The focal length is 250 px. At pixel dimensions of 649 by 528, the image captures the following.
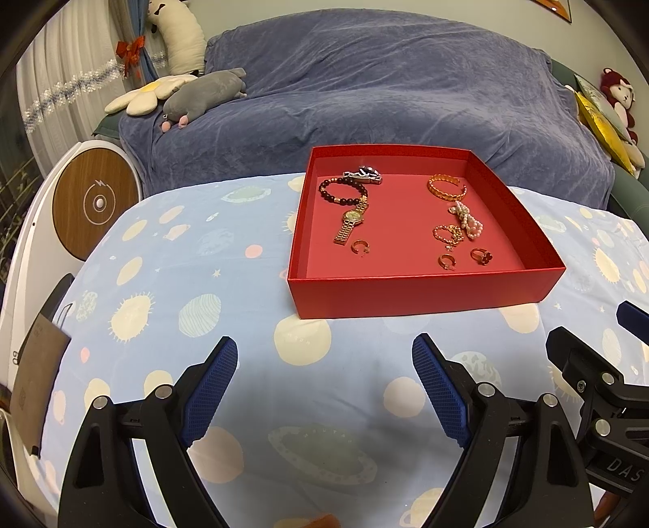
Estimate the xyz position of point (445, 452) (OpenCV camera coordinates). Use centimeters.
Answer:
(7.9, 11.8, 12.1)

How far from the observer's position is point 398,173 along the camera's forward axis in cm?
33.8

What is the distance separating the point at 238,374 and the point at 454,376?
154 millimetres

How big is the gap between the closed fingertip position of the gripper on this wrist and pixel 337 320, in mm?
68

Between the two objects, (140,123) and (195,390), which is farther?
(140,123)

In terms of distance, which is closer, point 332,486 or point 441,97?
point 332,486

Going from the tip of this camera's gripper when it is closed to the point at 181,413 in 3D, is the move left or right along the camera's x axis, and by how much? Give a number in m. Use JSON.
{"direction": "left", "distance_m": 0.043}

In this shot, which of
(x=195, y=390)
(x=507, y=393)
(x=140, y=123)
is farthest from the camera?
(x=140, y=123)

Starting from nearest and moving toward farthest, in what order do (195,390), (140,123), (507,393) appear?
(195,390)
(507,393)
(140,123)

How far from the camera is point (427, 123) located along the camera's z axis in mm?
631

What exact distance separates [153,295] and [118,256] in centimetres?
14.6

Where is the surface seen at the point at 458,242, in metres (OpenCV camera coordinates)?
(0.142, -0.033, 0.241)

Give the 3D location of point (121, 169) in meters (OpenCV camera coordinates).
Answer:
(-0.841, -0.426, 0.714)

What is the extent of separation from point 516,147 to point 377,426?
92.7 centimetres

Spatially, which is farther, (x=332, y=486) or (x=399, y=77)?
(x=399, y=77)

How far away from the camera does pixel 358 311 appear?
18.9cm

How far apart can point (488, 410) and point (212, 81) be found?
1.274 metres

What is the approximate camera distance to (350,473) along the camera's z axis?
0.121 meters

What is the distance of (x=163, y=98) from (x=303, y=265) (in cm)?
115.8

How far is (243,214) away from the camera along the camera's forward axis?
1.003 ft

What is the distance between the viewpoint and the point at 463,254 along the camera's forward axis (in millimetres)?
231

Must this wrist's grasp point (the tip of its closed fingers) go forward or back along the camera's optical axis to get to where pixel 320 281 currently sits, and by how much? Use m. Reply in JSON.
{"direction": "forward", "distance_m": 0.032}

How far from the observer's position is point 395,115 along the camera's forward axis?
645 millimetres

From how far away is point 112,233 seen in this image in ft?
1.106

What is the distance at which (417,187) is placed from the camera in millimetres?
316

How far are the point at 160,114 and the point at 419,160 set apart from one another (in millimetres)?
1120

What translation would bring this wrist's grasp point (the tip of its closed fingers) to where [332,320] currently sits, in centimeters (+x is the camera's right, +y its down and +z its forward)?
(0.6, 0.2, 6.7)
